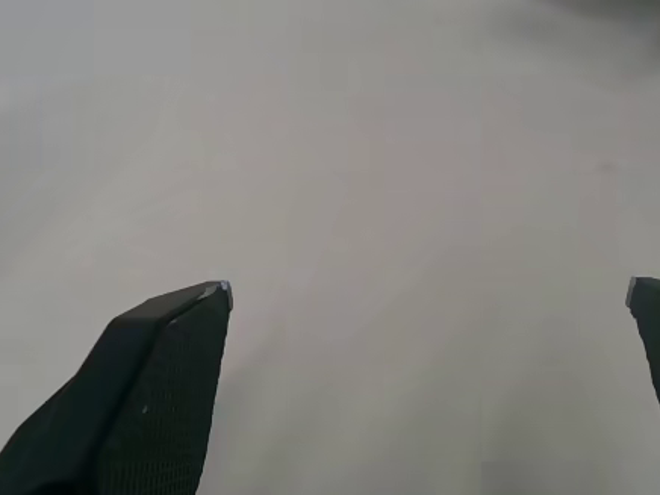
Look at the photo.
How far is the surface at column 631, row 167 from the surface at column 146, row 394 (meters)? About 0.220m, straight-line.
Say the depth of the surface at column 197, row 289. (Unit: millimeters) It's 97mm away.
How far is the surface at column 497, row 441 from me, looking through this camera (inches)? It's 5.7in away.
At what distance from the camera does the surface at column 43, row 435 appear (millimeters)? 63mm.
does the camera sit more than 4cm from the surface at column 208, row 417 Yes
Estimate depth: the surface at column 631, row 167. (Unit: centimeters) The surface at column 631, row 167 sits about 23.0cm away.
